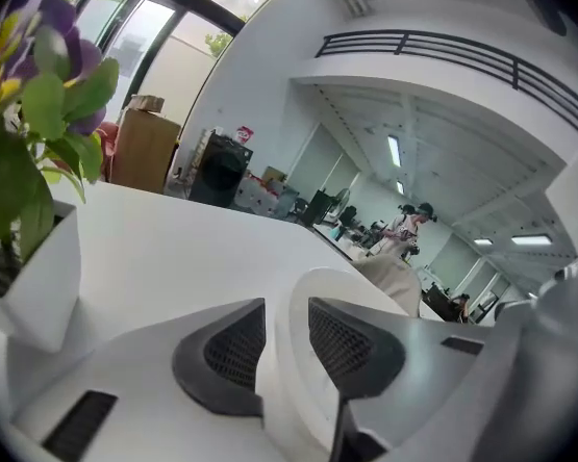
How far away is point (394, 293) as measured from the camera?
2.032ft

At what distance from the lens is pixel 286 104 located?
7.896 feet

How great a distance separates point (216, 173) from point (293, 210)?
2.363 m

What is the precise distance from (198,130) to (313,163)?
2.779m

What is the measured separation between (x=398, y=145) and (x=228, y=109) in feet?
9.827

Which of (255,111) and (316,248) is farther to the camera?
(255,111)

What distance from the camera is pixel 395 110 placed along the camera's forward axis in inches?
72.88

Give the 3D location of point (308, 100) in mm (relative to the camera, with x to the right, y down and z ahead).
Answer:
(406, -2642, 2573)

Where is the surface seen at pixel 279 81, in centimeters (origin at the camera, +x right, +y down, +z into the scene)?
(-16.1, -257.1, 204.3)

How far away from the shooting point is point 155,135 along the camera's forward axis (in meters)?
0.987

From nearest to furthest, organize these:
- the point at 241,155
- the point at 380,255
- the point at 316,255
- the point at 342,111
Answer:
the point at 316,255, the point at 380,255, the point at 241,155, the point at 342,111

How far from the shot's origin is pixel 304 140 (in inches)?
125.87

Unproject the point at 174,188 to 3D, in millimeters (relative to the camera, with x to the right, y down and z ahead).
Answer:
(-1527, -546, 1772)

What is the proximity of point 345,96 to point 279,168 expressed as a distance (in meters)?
1.988

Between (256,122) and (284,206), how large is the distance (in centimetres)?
175.0

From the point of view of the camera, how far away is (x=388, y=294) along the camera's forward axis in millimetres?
632

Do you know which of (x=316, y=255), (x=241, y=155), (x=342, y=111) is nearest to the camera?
(x=316, y=255)

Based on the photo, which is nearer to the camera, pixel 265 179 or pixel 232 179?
pixel 232 179

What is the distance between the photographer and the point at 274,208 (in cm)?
262.1

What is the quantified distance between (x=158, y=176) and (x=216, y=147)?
2.259 feet

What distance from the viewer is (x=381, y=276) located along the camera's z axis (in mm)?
679

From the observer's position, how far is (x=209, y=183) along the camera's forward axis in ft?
5.700

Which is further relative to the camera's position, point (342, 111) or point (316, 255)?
point (342, 111)
